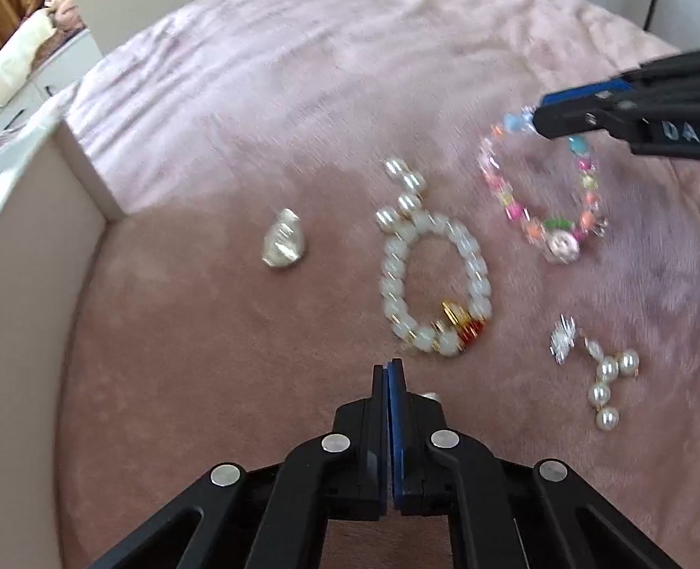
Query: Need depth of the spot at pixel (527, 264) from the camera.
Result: 15.8 centimetres
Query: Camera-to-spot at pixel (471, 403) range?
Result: 13.9 centimetres
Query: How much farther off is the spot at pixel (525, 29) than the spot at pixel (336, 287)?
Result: 8.2 centimetres
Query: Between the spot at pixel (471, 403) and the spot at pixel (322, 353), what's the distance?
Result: 7.0 centimetres
